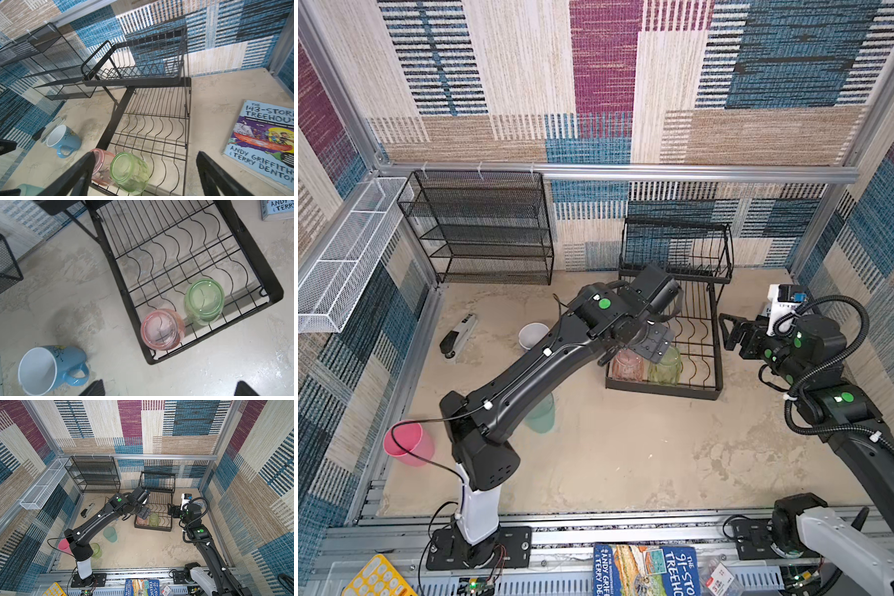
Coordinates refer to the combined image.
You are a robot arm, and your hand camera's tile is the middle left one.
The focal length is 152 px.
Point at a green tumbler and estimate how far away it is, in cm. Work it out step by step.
Pixel: (204, 300)
Endpoints: (184, 302), (224, 302)
Apparent size = 224 − 184 = 40 px
True size ≈ 6.5 cm
Distance from the camera = focal length × true size ÷ apparent size = 152 × 6.5 ÷ 40 = 24.7 cm
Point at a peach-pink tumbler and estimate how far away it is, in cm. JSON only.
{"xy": [161, 328], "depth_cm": 25.3}
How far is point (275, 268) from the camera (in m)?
0.348
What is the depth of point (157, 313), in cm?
25.6
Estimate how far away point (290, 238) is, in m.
0.352
